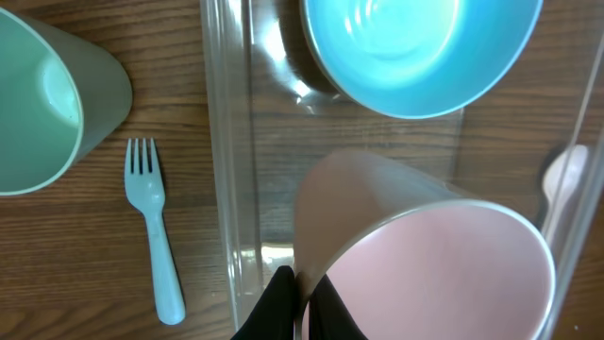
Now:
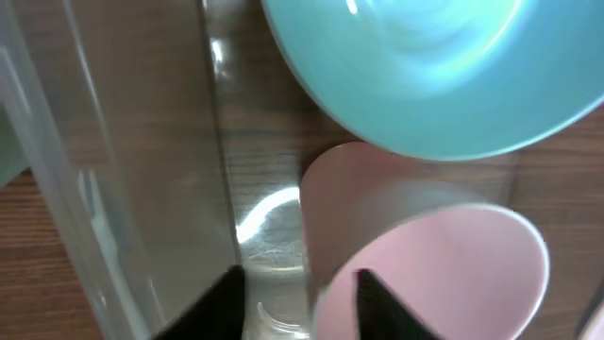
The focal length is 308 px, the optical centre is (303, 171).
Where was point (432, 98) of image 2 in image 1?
[398, 92]
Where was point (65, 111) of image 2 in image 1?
[141, 91]
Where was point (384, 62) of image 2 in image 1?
[368, 68]
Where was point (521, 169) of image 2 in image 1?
[459, 152]
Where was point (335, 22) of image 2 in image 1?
[339, 41]
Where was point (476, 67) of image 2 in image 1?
[424, 75]
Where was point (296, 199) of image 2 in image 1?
hidden
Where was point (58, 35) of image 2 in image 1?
[147, 37]
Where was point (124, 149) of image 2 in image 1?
[179, 122]
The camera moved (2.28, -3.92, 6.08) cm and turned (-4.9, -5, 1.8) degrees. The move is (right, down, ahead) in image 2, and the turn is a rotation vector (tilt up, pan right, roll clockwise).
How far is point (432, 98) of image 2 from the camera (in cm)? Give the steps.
Match in image 1: (398, 92)
Lens distortion: small
Without the rotation = (398, 92) rotated by (4.9, 5, -1.8) degrees = (428, 57)
Parallax in y = 57 - 98 = -41 px
Pixels from centre = 57 - 171 = -114 px
Depth = (focal length × move down - pixels from centre × move ahead) / parallax = (308 × (-3.92) - (-114) × 6.08) / (-41) = (-1207.36 - (-693.12)) / (-41) = -514.24 / (-41) = 12.5 cm
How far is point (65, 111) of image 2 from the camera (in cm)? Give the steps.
Match in image 1: (141, 91)
Lens distortion: small
Without the rotation = (141, 91) rotated by (4.9, 5, -1.8) degrees = (168, 71)
Parallax in x = 168 - 65 = 103 px
Pixels from centre = 168 - 303 = -135 px
Depth = (focal length × move right - pixels from centre × move ahead) / parallax = (308 × 2.28 - (-135) × 6.08) / 103 = (702.24 - (-820.8)) / 103 = 1523.04 / 103 = 14.8 cm
